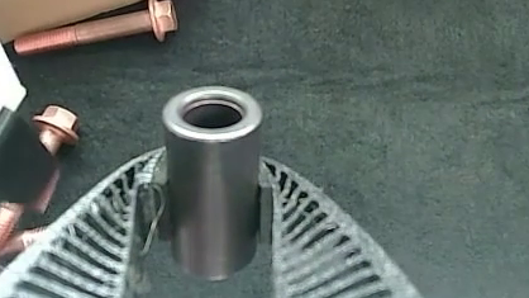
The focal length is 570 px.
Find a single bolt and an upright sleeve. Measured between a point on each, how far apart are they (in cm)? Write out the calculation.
Single bolt: at (99, 27), depth ≈ 27.0 cm
Upright sleeve: at (209, 214), depth ≈ 11.6 cm
Offset in the image plane ≈ 7.5 cm
Depth offset = 27.0 - 11.6 = 15.4 cm
Total distance = sqrt(offset in the image plane^2 + depth offset^2) = sqrt(7.5^2 + 15.4^2) = 17.1 cm
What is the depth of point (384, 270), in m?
0.091
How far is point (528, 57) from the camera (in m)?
0.260
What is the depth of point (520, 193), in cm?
23.8
